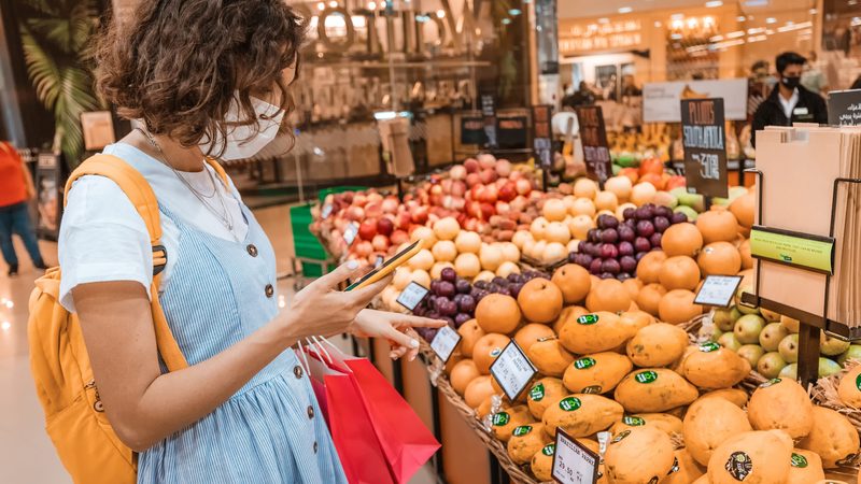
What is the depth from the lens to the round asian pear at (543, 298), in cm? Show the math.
Edge pixels: (516, 300), (563, 300)
Real size across the line of sight ~ 16.4 cm
Size in pixels = 563 - 516 = 47 px
Focal length ~ 660 px
Depth = focal length * real size / size in pixels = 660 * 16.4 / 47 = 230.3 cm
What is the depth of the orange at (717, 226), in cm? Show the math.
Edge pixels: (696, 226), (739, 226)
Real size across the line of sight ~ 16.6 cm
Size in pixels = 739 - 696 = 43 px
Depth = focal length * real size / size in pixels = 660 * 16.6 / 43 = 254.8 cm
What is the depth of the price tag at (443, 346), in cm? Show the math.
Edge pixels: (452, 328), (436, 356)
Real size across the line of sight ~ 12.3 cm
Size in pixels = sqrt((452 - 436)**2 + (356 - 328)**2) = 32 px
Depth = focal length * real size / size in pixels = 660 * 12.3 / 32 = 253.7 cm
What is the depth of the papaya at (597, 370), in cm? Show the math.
Edge pixels: (561, 380), (633, 368)
Real size across the line of sight ~ 19.6 cm
Size in pixels = sqrt((633 - 561)**2 + (380 - 368)**2) = 73 px
Depth = focal length * real size / size in pixels = 660 * 19.6 / 73 = 177.2 cm
